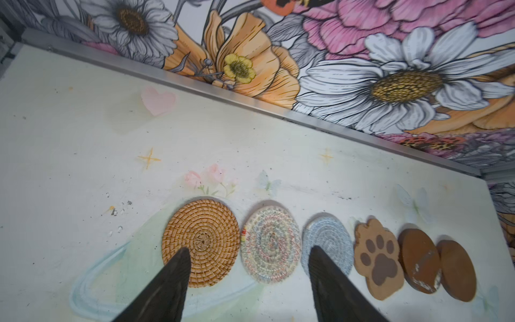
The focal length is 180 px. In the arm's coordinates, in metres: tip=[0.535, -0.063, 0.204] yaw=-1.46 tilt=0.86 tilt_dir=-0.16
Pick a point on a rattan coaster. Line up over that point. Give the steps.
Rattan coaster: at (202, 228)
Spot straight below the gripper: (210, 239)
Offset right in the picture ≈ -0.011 m
Offset up in the picture ≈ 0.014 m
Picture right, in the arm's axes = (cos(yaw), sin(yaw)) = (cos(-1.46), sin(-1.46)) = (0.111, -0.994)
Picture up, in the arm's axes = (-sin(yaw), cos(yaw)) = (0.994, 0.111)
Move = offset right × picture right + offset up × picture up = -0.011 × (0.111, -0.994) + 0.014 × (0.994, 0.111) = (0.013, 0.012) m
Goal = tip + move = (0.535, -0.063) + (0.013, 0.012) = (0.548, -0.051) m
Distance to move = √(0.013² + 0.012²) = 0.018 m
Lined up before the move (within 0.02 m)? 0.018 < 0.02, so yes
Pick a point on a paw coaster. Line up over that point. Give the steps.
Paw coaster: at (376, 248)
Spot straight below the gripper: (210, 239)
Offset right in the picture ≈ 0.311 m
Offset up in the picture ≈ -0.023 m
Picture right, in the arm's axes = (cos(yaw), sin(yaw)) = (cos(-1.46), sin(-1.46)) = (0.111, -0.994)
Picture up, in the arm's axes = (-sin(yaw), cos(yaw)) = (0.994, 0.111)
Move = offset right × picture right + offset up × picture up = 0.311 × (0.111, -0.994) + (-0.023) × (0.994, 0.111) = (0.012, -0.312) m
Goal = tip + move = (0.535, -0.063) + (0.012, -0.312) = (0.547, -0.375) m
Distance to move = √(0.012² + (-0.312)²) = 0.312 m
Lined up before the move (within 0.02 m)? 0.312 ≥ 0.02, so no
